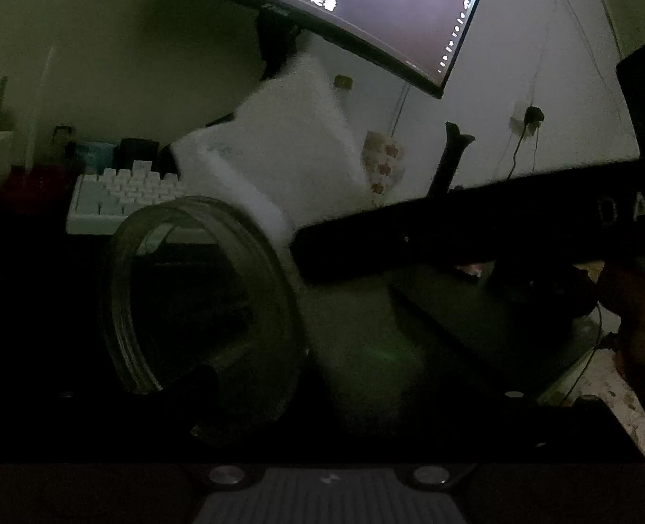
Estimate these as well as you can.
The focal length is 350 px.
whats closer to the camera the spot at [180, 119] or the spot at [237, 127]
The spot at [237, 127]
Where along the depth axis is the spot at [175, 509], counting from the camera? Roughly is fine.
44 mm
Tell me how far into the scene the spot at [449, 57] sits, measured from the camera. Roughly is fine.
435 mm
Taking the spot at [396, 69] as the closer one, how much farther is the spot at [477, 145]? Roughly is fine.
480 mm
